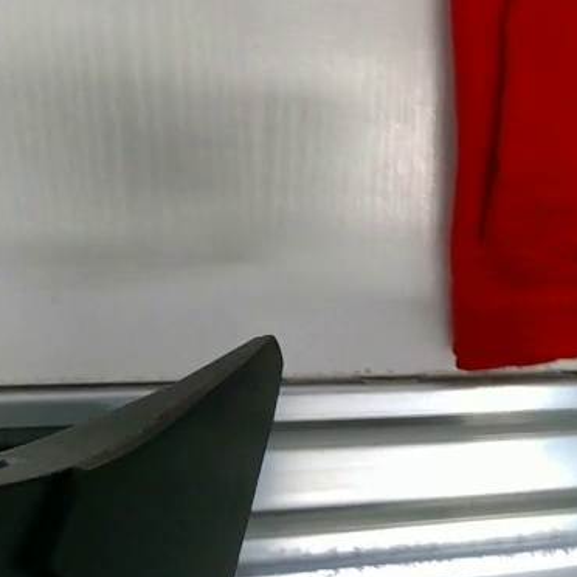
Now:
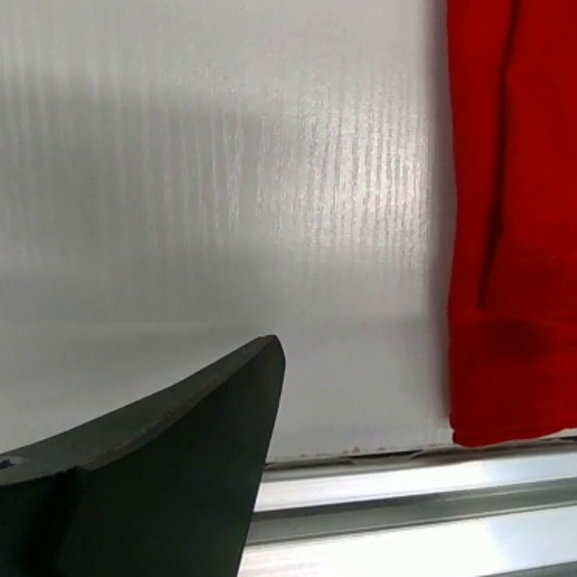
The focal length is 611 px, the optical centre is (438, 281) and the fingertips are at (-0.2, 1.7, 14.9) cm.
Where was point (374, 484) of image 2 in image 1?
[385, 404]
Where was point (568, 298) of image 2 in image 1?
[562, 234]
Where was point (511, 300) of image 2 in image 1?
[508, 236]
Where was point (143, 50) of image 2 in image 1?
[178, 28]
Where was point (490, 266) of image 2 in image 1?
[489, 203]
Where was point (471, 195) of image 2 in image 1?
[470, 138]
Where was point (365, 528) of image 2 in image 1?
[378, 442]
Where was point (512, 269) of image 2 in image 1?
[508, 205]
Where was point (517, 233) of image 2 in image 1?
[513, 173]
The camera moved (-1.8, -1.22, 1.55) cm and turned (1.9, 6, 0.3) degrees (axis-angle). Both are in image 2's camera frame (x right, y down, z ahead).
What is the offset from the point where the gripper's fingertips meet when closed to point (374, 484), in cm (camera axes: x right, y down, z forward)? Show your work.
In image 1: (385, 404)
Lens distortion: small
With the camera's turn undone = (385, 404) rotated by (-1.9, -6, -0.3) degrees = (320, 428)
Shift in y = 428 - 484 = -56 px
Pixels from centre = 428 - 281 = 147 px
Depth = (focal length * move down - pixels from centre * move ahead) / shift = (611 * (-1.22) - 147 * 1.55) / (-56) = (-745.42 - 227.85) / (-56) = -973.27 / (-56) = 17.4 cm
Right of the camera = (x - centre x) * depth / focal length = (374 - 438) * 17.4 / 611 = -1.8 cm
Down from the camera = (y - centre y) * depth / focal length = (484 - 281) * 17.4 / 611 = 5.8 cm
From the fingertips = (right, down, depth) - fingertips = (-1.8, 5.8, 17.4) - (-0.2, 1.7, 14.9) = (-1.6, 4.1, 2.5) cm
Between the fingers? no
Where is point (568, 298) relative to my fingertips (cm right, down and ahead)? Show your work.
In image 1: (562, 234)
Lens distortion: small
With the camera's turn undone = (562, 234) rotated by (-1.9, -6, -0.3) degrees = (496, 254)
Shift in x = 496 - 568 = -72 px
Pixels from centre = 496 - 438 = 58 px
Depth = (focal length * move right - pixels from centre * move ahead) / shift = (611 * (-1.8) - 58 * 1.55) / (-72) = (-1099.8 - 89.9) / (-72) = -1189.7 / (-72) = 16.5 cm
Right of the camera = (x - centre x) * depth / focal length = (568 - 438) * 16.5 / 611 = 3.5 cm
Down from the camera = (y - centre y) * depth / focal length = (298 - 281) * 16.5 / 611 = 0.5 cm
From the fingertips = (right, down, depth) - fingertips = (3.5, 0.5, 16.5) - (-0.2, 1.7, 14.9) = (3.7, -1.2, 1.6) cm
Between the fingers? no
